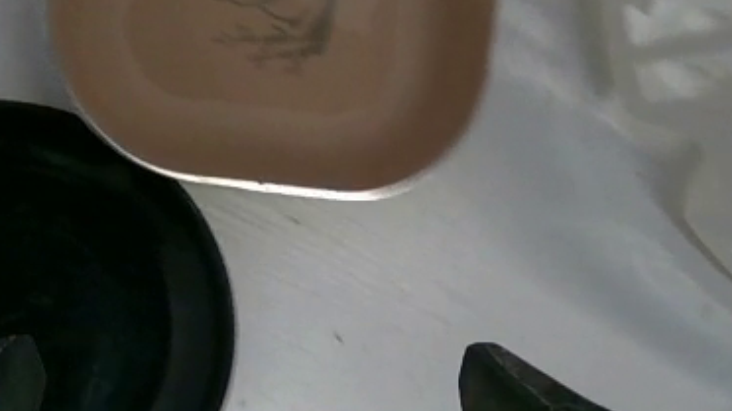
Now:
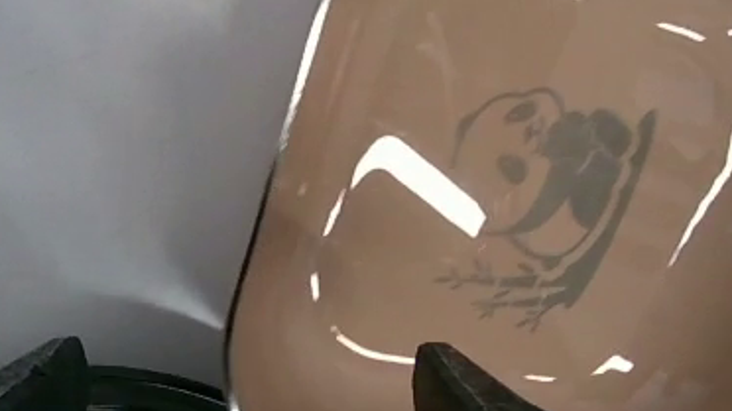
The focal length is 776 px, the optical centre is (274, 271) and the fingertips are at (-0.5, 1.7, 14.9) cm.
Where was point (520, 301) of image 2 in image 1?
[281, 53]
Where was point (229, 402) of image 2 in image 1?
[75, 107]
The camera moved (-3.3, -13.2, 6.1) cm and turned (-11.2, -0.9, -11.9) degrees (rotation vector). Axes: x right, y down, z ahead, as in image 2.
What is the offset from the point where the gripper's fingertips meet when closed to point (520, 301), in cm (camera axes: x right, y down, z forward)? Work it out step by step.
In image 1: (281, 53)
Lens distortion: small
Corrected for the turn = (281, 53) rotated by (11.2, 0.9, 11.9) degrees = (359, -113)
Parallax in y = -113 - 301 = -414 px
Pixels from centre = -113 - 271 = -384 px
Depth = (focal length × move down - pixels from centre × move ahead) / parallax = (776 × (-13.2) - (-384) × 6.1) / (-414) = (-10243.2 - (-2342.4)) / (-414) = -7900.8 / (-414) = 19.1 cm
Right of the camera = (x - centre x) × depth / focal length = (520 - 274) × 19.1 / 776 = 6.1 cm
Down from the camera = (y - centre y) × depth / focal length = (301 - 271) × 19.1 / 776 = 0.7 cm
From the fingertips = (right, down, depth) - fingertips = (6.1, 0.7, 19.1) - (-0.5, 1.7, 14.9) = (6.6, -1.0, 4.2) cm
Between the fingers? no
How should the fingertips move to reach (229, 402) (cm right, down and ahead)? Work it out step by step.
In image 1: (75, 107)
Lens distortion: small
Corrected for the turn = (75, 107) rotated by (11.2, 0.9, 11.9) degrees = (132, -99)
Parallax in y = -99 - 402 = -501 px
Pixels from centre = -99 - 271 = -370 px
Depth = (focal length × move down - pixels from centre × move ahead) / parallax = (776 × (-13.2) - (-370) × 6.1) / (-501) = (-10243.2 - (-2257)) / (-501) = -7986.2 / (-501) = 15.9 cm
Right of the camera = (x - centre x) × depth / focal length = (229 - 274) × 15.9 / 776 = -0.9 cm
Down from the camera = (y - centre y) × depth / focal length = (402 - 271) × 15.9 / 776 = 2.7 cm
From the fingertips = (right, down, depth) - fingertips = (-0.9, 2.7, 15.9) - (-0.5, 1.7, 14.9) = (-0.4, 1.0, 1.0) cm
Between the fingers? maybe
